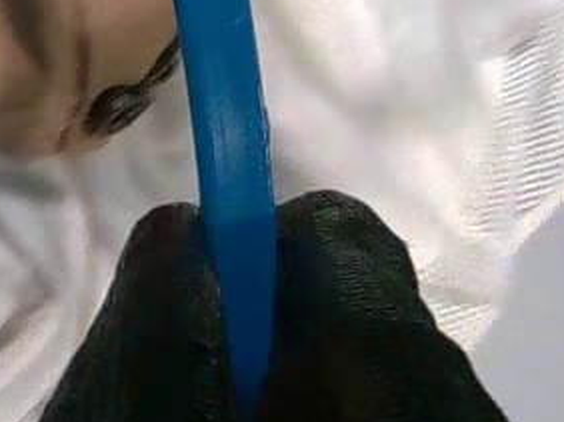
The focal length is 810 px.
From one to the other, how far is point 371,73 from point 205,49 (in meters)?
0.106

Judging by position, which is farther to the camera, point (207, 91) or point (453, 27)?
point (453, 27)

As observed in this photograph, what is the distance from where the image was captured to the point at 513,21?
0.215 meters

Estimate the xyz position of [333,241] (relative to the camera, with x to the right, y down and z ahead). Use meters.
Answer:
(0.005, 0.003, 0.080)

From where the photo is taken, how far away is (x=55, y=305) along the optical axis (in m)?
0.145

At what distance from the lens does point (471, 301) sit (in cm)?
20.1

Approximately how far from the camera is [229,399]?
0.070m

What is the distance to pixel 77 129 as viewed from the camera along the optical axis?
12.1 cm

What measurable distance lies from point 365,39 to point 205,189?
106mm

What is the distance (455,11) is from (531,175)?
0.046 meters

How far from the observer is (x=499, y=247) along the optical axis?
20.4 centimetres

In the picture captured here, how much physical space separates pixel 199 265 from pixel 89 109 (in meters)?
0.049

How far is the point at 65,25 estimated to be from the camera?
0.104m

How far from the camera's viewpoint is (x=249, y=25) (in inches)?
3.05

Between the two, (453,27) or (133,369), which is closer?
(133,369)

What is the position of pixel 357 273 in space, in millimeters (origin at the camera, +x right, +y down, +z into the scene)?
(7, 6, 77)

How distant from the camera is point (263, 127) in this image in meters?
0.082

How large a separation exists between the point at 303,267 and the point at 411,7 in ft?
0.415

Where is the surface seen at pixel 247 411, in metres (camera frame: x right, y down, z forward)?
(-0.004, 0.021, 0.085)

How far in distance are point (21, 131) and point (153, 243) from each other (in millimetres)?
41
